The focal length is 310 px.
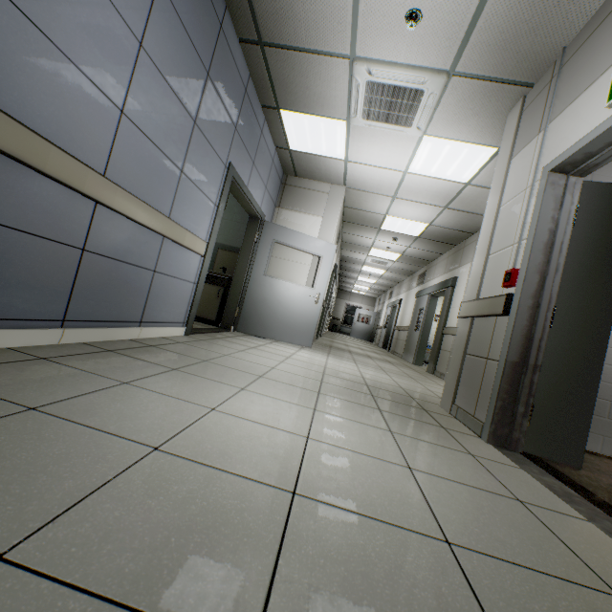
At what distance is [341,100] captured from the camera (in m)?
3.81

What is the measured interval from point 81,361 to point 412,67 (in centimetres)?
387

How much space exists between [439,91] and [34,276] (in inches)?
156

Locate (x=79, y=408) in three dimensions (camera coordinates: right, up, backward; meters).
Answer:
(-0.90, -0.41, -1.21)

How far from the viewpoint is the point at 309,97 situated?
153 inches

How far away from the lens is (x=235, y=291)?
538 cm

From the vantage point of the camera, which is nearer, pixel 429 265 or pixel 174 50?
pixel 174 50

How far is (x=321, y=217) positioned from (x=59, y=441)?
5.74 meters

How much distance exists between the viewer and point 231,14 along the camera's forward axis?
9.94ft

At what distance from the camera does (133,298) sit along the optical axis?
2.66 m

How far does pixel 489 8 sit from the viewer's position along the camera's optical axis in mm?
2416

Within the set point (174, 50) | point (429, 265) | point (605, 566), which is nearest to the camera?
point (605, 566)

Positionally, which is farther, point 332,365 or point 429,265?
point 429,265

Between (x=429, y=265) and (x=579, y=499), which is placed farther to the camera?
(x=429, y=265)

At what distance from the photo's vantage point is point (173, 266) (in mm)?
3148

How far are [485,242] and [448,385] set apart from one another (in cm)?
152

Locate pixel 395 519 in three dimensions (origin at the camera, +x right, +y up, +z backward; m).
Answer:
(0.29, -0.70, -1.00)

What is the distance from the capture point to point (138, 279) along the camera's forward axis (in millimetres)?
2664

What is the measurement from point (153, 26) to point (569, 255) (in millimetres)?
3446

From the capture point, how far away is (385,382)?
4.05 m

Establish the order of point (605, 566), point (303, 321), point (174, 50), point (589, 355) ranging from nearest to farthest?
point (605, 566)
point (589, 355)
point (174, 50)
point (303, 321)

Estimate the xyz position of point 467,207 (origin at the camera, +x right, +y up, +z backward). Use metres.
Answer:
(3.01, 1.83, -5.72)

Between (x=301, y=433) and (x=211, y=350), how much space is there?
6.21ft
